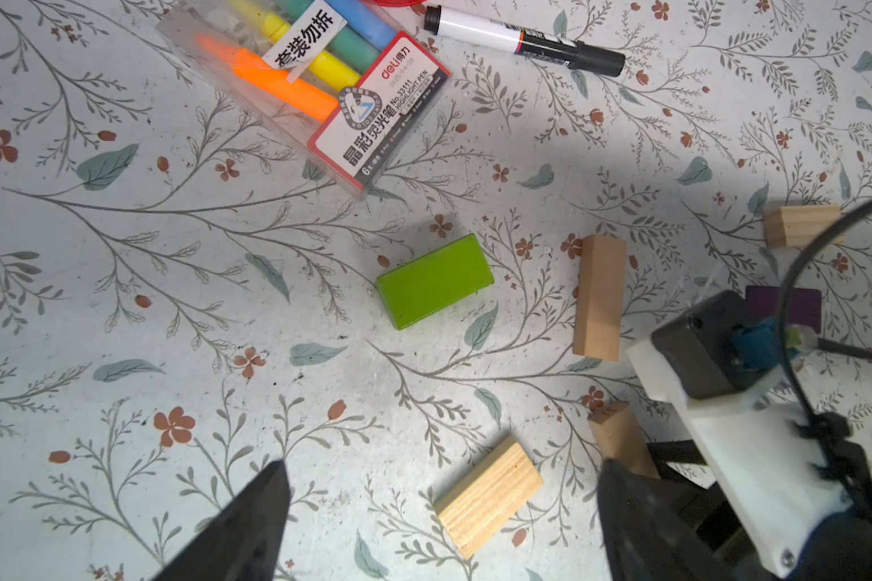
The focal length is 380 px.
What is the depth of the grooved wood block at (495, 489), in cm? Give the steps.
Physical size ≈ 5.9 cm
Edge pixels: (449, 533), (528, 459)
Apparent size = √((528 − 449)² + (533 − 459)²) = 108 px
Distance = focal length × physical size ÷ apparent size = 380 × 5.9 ÷ 108 = 20.8 cm
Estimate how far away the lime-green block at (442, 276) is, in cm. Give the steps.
Physical size ≈ 6.2 cm
Edge pixels: (385, 306), (484, 256)
Apparent size = √((484 − 385)² + (306 − 256)²) = 111 px
Distance = focal length × physical size ÷ apparent size = 380 × 6.2 ÷ 111 = 21.2 cm
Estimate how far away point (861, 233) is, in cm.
32.2
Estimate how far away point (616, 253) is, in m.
0.252
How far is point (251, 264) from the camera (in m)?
0.218
